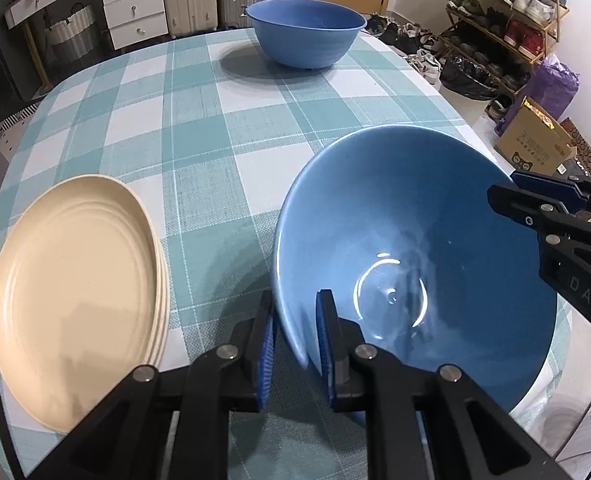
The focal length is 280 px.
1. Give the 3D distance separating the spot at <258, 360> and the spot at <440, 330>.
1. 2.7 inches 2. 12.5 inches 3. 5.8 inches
3
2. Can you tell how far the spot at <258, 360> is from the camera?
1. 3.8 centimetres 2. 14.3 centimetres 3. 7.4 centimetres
3
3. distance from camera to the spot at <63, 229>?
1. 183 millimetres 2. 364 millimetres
1
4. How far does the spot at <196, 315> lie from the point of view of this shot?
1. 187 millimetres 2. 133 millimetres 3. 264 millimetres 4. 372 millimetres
1
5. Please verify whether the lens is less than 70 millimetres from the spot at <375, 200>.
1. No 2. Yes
1
